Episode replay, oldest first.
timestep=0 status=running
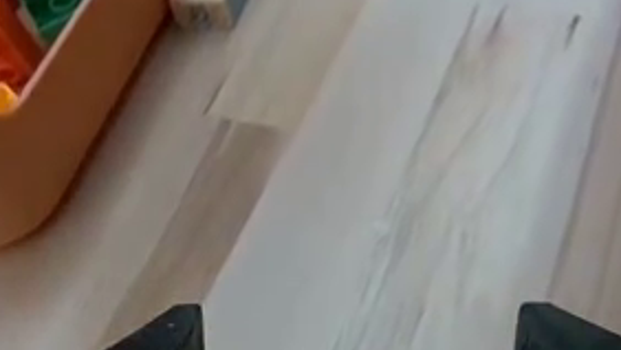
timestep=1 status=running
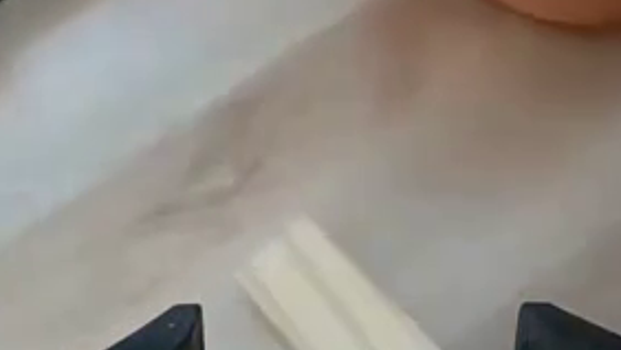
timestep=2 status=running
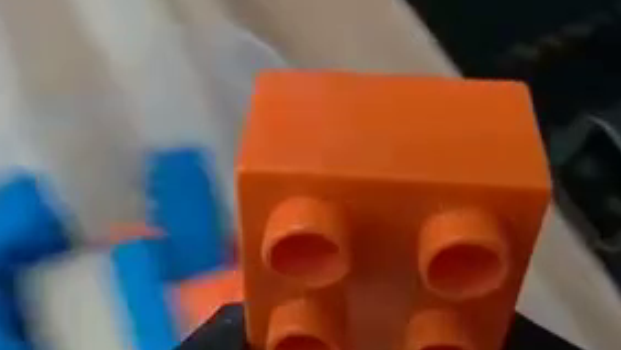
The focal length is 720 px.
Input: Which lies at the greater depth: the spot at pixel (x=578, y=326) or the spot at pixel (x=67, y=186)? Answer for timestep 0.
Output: spot at pixel (x=67, y=186)
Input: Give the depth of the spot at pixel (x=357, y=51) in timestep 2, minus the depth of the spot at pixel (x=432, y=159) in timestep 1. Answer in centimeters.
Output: 14.3
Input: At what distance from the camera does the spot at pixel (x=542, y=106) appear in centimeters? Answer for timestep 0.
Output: 24.5
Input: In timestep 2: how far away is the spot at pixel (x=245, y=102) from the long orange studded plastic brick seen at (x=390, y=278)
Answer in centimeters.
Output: 25.0
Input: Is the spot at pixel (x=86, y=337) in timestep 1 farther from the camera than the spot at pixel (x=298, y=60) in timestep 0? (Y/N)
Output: N
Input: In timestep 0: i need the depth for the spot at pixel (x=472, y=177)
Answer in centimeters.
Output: 23.3
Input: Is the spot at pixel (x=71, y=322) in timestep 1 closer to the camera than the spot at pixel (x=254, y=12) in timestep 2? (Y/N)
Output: Y
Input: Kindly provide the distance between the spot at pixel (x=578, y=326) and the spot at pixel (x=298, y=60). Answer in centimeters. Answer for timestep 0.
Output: 20.1
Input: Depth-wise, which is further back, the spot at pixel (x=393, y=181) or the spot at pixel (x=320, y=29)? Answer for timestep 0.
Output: spot at pixel (x=320, y=29)
